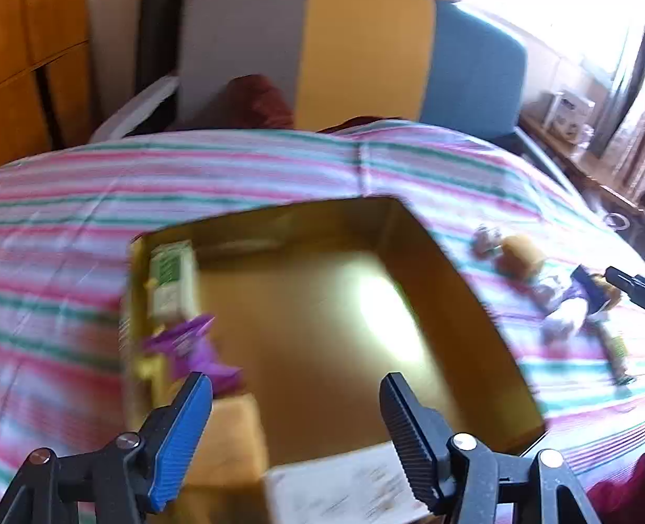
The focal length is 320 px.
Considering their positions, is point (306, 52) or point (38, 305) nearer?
point (38, 305)

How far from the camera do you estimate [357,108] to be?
0.902 meters

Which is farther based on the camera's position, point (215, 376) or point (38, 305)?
point (38, 305)

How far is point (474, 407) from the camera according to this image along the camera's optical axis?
0.237 meters

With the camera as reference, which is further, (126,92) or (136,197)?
(126,92)

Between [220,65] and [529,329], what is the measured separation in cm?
98.8

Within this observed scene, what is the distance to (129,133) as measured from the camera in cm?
61.7

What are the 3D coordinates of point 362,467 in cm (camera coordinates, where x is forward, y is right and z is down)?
(15.1, 2.4, 11.2)

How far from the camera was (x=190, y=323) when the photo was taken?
219mm

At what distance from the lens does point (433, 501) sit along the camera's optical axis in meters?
0.059

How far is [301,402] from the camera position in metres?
0.228

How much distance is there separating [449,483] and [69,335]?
1.032ft

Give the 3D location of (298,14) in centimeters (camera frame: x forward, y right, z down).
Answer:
(72.7, -4.8, -71.8)

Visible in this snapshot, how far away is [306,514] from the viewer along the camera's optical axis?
12.9cm

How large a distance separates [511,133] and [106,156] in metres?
1.166

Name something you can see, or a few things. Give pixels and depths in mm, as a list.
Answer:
- gold box [431,284]: 312 mm

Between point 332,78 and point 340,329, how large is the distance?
829 millimetres

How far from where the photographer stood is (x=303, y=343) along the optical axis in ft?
0.862
